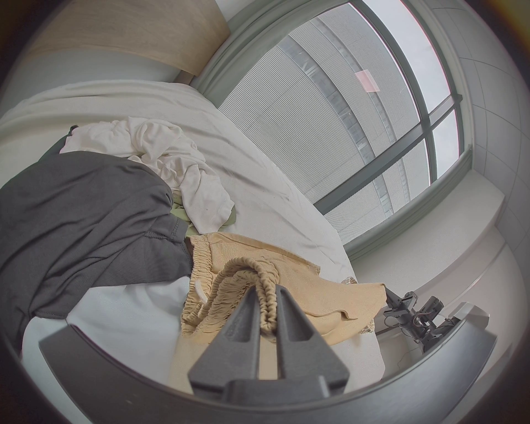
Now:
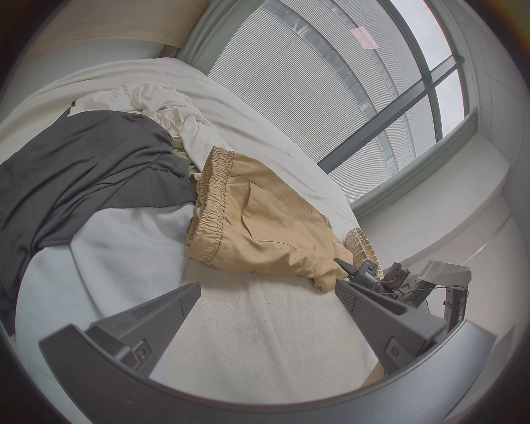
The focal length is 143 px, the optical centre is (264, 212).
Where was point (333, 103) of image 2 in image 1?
[334, 147]
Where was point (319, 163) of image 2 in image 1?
[316, 203]
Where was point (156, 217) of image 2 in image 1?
[150, 290]
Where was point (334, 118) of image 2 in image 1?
[334, 161]
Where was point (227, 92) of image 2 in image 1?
[234, 129]
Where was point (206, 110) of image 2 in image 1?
[211, 152]
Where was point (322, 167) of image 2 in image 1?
[319, 208]
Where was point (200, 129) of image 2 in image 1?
[202, 181]
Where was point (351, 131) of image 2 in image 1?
[349, 174]
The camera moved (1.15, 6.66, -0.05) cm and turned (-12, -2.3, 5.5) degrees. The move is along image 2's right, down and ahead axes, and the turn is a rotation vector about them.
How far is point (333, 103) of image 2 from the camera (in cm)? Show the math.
Match in image 1: (334, 147)
Lens distortion: too large to triangulate
Depth ≈ 95.6 cm
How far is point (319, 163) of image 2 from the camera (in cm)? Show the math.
Match in image 1: (316, 203)
Lens distortion: small
Corrected for the turn = (316, 203) rotated by (12, 2.3, -5.5) degrees = (322, 166)
Disparity in x = 322 - 319 = 3 px, too small to triangulate
Depth ≈ 142.1 cm
